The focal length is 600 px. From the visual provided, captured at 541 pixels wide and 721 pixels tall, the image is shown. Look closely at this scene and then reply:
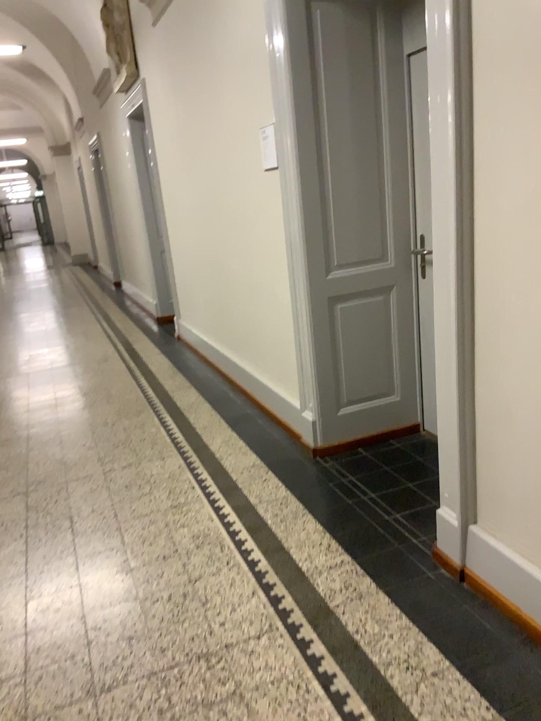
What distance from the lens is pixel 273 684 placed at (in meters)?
1.78

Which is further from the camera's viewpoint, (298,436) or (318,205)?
(298,436)

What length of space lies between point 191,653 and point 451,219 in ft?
5.25

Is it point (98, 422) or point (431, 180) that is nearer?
point (431, 180)

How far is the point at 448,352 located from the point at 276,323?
1684mm

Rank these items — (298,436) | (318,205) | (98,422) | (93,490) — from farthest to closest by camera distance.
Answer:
(98,422)
(298,436)
(93,490)
(318,205)

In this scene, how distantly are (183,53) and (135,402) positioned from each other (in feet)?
8.57

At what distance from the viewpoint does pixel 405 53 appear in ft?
9.45

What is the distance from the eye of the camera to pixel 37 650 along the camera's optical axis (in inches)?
79.8

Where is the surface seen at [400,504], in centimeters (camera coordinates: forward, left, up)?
(269, -59, -68)

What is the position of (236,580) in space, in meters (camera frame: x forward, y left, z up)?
(2.28, 0.12, -0.87)

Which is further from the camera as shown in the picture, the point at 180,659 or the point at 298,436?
the point at 298,436

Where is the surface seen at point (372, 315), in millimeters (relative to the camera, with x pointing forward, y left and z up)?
(3199, -547, 198)

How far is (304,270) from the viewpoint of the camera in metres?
2.98

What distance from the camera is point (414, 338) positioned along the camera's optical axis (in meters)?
3.39

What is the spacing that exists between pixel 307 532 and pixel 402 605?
1.94 ft

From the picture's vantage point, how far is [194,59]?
417 centimetres

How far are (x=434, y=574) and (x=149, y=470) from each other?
170cm

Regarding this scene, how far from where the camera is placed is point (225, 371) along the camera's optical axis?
187 inches

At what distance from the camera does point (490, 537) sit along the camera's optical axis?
2008 mm

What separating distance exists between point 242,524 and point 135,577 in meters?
0.52

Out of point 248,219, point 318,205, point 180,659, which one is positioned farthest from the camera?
point 248,219

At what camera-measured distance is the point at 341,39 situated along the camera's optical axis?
9.20ft
